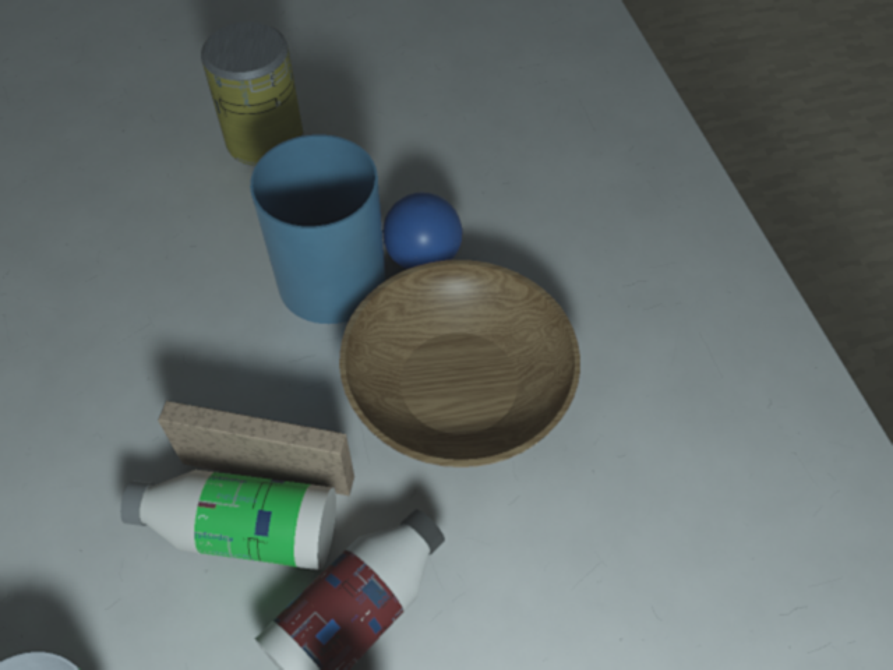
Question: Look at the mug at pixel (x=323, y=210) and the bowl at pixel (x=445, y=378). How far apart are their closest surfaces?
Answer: 14 mm

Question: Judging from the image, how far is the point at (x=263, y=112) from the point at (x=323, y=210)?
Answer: 107 mm

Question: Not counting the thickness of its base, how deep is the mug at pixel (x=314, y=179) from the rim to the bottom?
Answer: 119 mm

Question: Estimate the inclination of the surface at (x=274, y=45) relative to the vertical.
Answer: 89 deg

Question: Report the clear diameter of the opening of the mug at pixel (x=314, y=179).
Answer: 90 mm

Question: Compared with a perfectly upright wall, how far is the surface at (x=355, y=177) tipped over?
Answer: 0 deg

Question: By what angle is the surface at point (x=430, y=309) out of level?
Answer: 36 deg

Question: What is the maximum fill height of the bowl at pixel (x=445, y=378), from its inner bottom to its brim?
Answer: 39 mm

